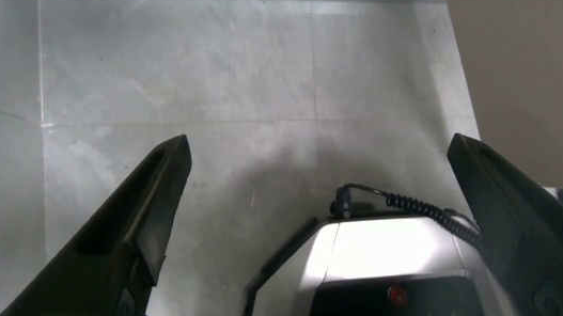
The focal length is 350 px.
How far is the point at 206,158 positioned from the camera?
733mm

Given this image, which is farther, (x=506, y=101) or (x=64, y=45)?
(x=64, y=45)

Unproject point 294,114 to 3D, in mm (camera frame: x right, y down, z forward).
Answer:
(29, -94, 755)

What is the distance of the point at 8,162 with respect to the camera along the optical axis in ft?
1.959

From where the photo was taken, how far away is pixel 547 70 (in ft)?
1.667

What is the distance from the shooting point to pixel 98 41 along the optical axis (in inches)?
27.68

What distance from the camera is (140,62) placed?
0.716 m

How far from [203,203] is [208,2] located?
0.416 m

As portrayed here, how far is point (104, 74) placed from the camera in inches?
27.83

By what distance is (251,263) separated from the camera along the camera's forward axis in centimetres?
74.5

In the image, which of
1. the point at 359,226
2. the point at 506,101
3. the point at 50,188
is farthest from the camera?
the point at 50,188

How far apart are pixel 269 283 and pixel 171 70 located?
18.55 inches

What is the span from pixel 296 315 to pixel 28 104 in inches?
23.82

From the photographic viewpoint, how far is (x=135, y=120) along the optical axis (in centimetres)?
71.6

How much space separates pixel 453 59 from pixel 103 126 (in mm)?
786

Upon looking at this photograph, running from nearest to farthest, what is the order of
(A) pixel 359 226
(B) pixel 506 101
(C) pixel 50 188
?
(A) pixel 359 226
(B) pixel 506 101
(C) pixel 50 188

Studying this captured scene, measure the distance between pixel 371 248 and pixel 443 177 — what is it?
1.253 ft

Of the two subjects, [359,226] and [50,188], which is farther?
[50,188]

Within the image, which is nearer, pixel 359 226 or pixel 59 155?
pixel 359 226

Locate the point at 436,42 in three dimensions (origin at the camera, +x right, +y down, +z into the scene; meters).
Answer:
(0.362, -0.271, 0.796)

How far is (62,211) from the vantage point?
0.697m

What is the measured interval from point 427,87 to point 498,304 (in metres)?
0.487

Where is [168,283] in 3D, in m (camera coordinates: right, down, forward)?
(-0.234, 0.260, 0.727)
